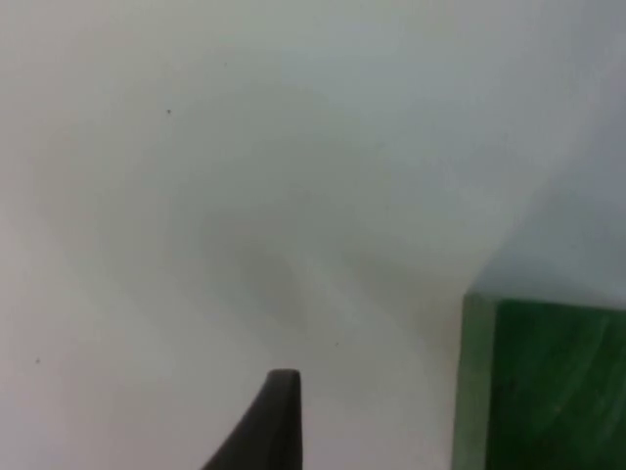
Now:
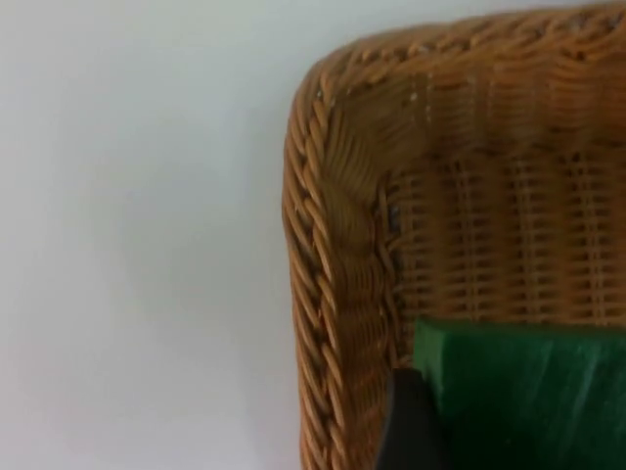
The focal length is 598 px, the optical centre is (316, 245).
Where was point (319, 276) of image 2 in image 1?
out of view
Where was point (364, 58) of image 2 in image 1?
out of view
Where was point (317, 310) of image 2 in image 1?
out of view
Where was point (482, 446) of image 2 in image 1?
moved
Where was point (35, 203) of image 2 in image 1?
out of view
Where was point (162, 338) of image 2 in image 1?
out of view
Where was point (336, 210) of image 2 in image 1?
out of view
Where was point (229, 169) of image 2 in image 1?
out of view
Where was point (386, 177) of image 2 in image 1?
out of view
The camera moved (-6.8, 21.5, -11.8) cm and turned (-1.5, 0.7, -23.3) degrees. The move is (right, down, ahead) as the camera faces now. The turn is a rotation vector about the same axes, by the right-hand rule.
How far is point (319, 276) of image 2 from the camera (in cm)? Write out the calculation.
In image 1: out of view, so can't triangulate
Depth by eye ≈ 19.6 cm
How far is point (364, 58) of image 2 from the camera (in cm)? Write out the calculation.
In image 1: out of view, so can't triangulate
Depth by eye ≈ 20.1 cm
